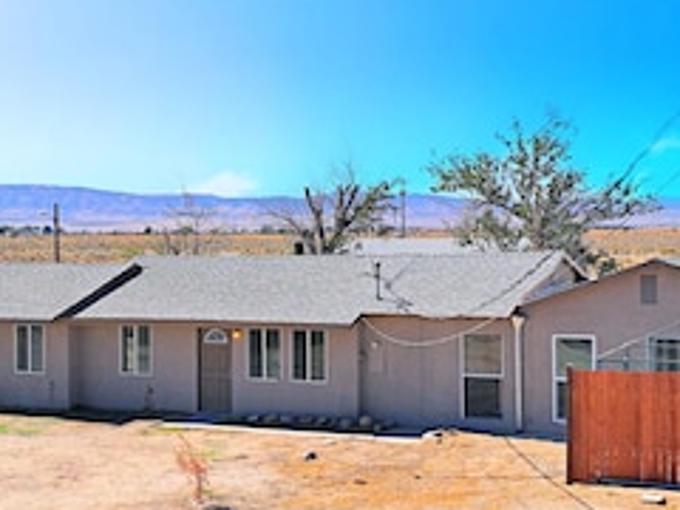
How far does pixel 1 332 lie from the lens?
31.2m

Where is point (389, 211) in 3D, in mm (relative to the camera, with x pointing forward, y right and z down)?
(55762, 2211, -1970)

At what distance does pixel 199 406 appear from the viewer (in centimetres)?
2952

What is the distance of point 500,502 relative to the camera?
19308mm

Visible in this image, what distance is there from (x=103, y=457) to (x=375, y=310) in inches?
282

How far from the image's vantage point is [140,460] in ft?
76.5

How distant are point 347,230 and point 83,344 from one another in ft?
71.5

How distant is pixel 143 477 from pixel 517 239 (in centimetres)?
2566

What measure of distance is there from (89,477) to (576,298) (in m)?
10.5

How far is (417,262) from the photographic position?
3083cm

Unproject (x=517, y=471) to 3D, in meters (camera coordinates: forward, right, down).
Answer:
(21.97, 3.13, 3.86)

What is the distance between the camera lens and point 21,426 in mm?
27806

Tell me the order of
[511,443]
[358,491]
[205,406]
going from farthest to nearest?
1. [205,406]
2. [511,443]
3. [358,491]

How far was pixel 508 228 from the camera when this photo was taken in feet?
150

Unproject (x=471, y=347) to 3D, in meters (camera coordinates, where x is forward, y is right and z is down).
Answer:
(26.96, 2.86, 2.02)

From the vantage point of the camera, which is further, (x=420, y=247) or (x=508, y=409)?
(x=420, y=247)

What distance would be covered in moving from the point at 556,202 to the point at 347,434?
20112mm

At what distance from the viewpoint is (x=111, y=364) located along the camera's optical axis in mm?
30618

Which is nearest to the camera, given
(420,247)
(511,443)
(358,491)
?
(358,491)

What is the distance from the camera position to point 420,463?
2312 cm

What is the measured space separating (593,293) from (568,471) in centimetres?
531

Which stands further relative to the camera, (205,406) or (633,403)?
(205,406)

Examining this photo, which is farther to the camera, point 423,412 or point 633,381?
point 423,412
